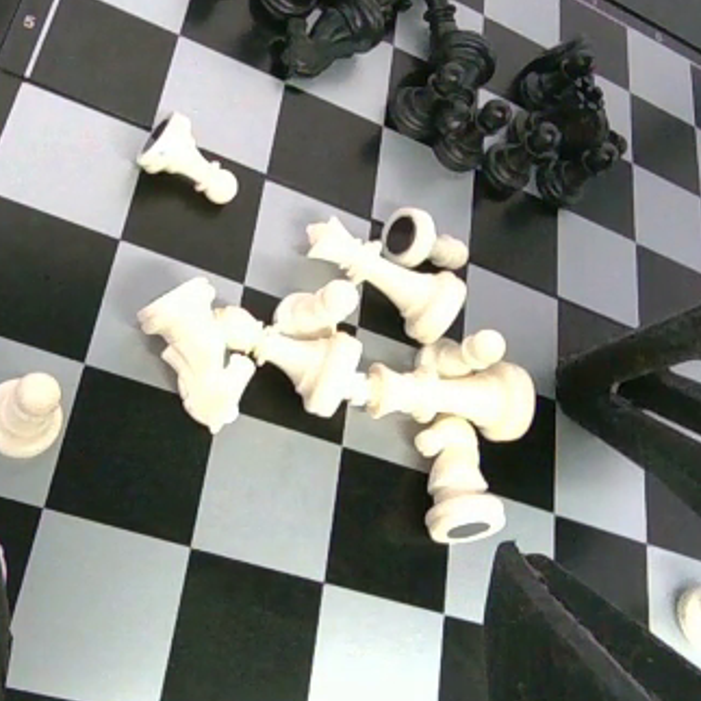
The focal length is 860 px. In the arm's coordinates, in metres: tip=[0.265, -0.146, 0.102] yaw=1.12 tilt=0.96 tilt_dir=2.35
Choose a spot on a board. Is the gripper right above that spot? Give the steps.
Board: at (244, 619)
Going straight down, the gripper lands at: (74, 639)
Offset right in the picture ~ 0.034 m
Offset up in the picture ~ 0.004 m
Picture right, in the arm's axes = (cos(yaw), sin(yaw)) = (cos(1.12), sin(1.12)) = (0.436, 0.900)
Picture up, in the arm's axes = (-sin(yaw), cos(yaw)) = (-0.900, 0.436)
Move = offset right * picture right + offset up * picture up = 0.034 * (0.436, 0.900) + 0.004 * (-0.900, 0.436) = (0.011, 0.032) m
Goal = tip + move = (0.265, -0.146) + (0.011, 0.032) = (0.276, -0.114) m
Length of the move = sqrt(0.011**2 + 0.032**2) = 0.034 m
Lined up (within 0.02 m)? 0.034 >= 0.02, so no
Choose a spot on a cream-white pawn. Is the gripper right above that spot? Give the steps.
Cream-white pawn: at (170, 148)
Going straight down, the gripper lands at: (74, 639)
Offset right in the picture ~ 0.009 m
Offset up in the picture ~ 0.105 m
Picture right, in the arm's axes = (cos(yaw), sin(yaw)) = (cos(1.12), sin(1.12)) = (0.436, 0.900)
Picture up, in the arm's axes = (-sin(yaw), cos(yaw)) = (-0.900, 0.436)
Move = offset right * picture right + offset up * picture up = 0.009 * (0.436, 0.900) + 0.105 * (-0.900, 0.436) = (-0.091, 0.054) m
Goal = tip + move = (0.265, -0.146) + (-0.091, 0.054) = (0.174, -0.092) m
Length of the move = sqrt((-0.091)**2 + 0.054**2) = 0.106 m
Lined up (within 0.02 m)? 0.106 >= 0.02, so no
